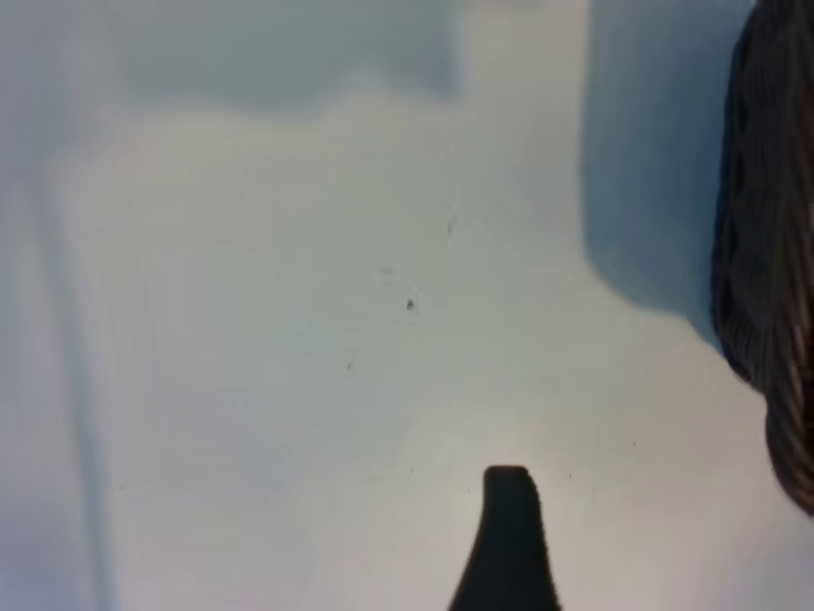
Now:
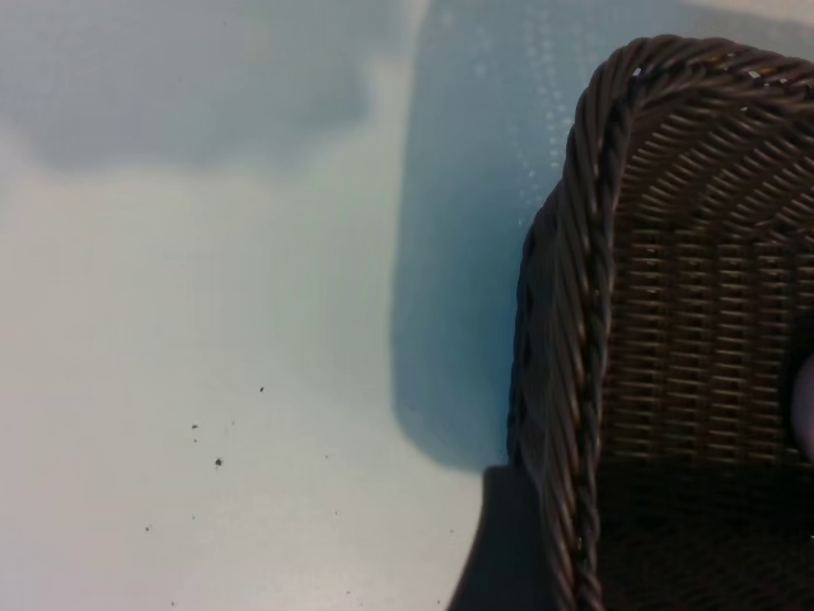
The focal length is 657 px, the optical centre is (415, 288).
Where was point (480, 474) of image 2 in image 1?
[682, 316]
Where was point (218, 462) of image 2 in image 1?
[410, 305]
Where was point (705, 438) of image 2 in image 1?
out of view
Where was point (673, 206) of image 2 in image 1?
out of view
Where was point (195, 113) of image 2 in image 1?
out of view
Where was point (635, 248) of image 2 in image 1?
out of view
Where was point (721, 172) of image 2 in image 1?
out of view
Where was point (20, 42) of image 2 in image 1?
out of view
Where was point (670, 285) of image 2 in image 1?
out of view
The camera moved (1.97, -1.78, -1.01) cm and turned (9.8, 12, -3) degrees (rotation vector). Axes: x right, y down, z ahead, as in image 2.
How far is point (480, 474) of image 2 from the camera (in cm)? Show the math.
Same point in image 1: (682, 316)
Lens distortion: small
With the camera's turn undone = (682, 316) rotated by (-9.8, -12, 3) degrees = (532, 436)
Parallax in x = 532 - 480 = 52 px
Pixels from centre = 532 - 415 = 117 px
Depth = (focal length · move right - pixels from centre · move ahead) / parallax = (657 · 1.97 - 117 · (-1.01)) / 52 = (1294.29 - (-118.17)) / 52 = 1412.46 / 52 = 27.2 cm
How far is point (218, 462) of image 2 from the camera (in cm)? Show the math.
Same point in image 1: (410, 305)
Lens distortion: small
With the camera's turn undone = (410, 305) rotated by (-9.8, -12, 3) degrees = (264, 417)
Parallax in x = 264 - 218 = 46 px
Pixels from centre = 264 - 415 = -151 px
Depth = (focal length · move right - pixels from centre · move ahead) / parallax = (657 · 1.97 - (-151) · (-1.01)) / 46 = (1294.29 - 152.51) / 46 = 1141.78 / 46 = 24.8 cm
